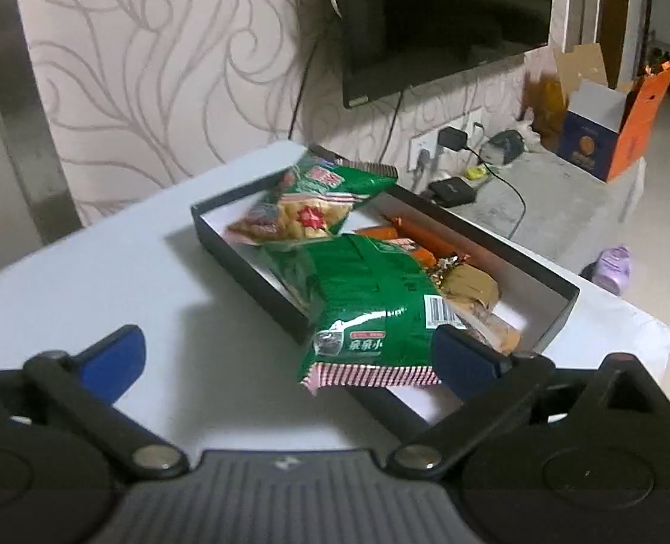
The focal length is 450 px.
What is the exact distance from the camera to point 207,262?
390 millimetres

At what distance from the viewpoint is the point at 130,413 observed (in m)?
0.270

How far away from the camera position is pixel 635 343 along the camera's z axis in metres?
0.315

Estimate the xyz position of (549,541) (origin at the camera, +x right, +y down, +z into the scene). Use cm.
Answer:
(2.7, 3.3, 4.2)

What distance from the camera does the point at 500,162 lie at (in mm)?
1240

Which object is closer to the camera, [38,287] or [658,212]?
[38,287]

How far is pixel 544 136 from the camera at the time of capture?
138.9 centimetres

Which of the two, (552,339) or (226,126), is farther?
(226,126)

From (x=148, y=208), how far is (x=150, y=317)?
0.171m

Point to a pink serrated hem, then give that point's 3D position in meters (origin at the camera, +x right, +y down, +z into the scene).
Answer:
(374, 376), at (0.019, 0.050, 0.208)

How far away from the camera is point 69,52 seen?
41.5 centimetres

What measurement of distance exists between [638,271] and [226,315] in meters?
1.901

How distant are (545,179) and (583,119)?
246 mm

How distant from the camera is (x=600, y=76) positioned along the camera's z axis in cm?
130.1

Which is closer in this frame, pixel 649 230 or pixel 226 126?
pixel 226 126

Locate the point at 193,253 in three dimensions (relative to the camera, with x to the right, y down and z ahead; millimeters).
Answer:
(-131, -16, 400)

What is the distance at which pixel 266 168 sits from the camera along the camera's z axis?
1.708 feet

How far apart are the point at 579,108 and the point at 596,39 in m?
0.767
